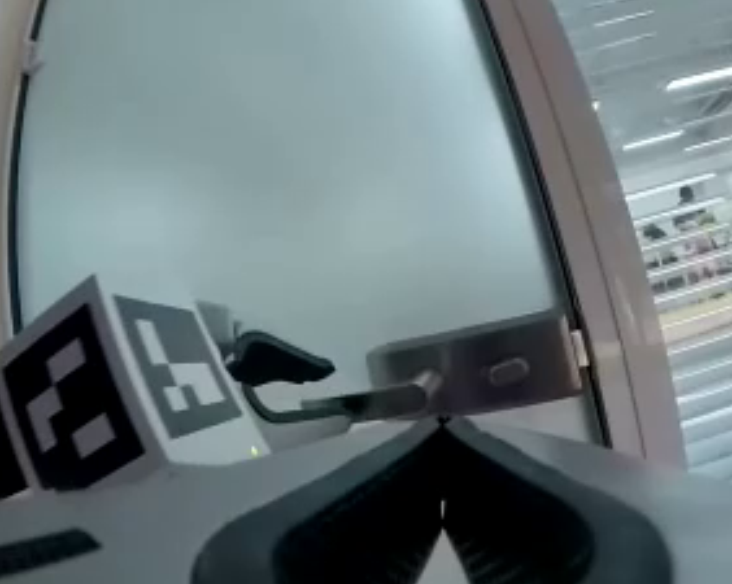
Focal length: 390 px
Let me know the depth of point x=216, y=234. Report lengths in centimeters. approximately 42.5 cm
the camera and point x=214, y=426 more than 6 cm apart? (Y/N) Y
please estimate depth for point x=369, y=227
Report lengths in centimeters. approximately 36.0 cm
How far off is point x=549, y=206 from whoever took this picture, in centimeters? approximately 28.2 cm
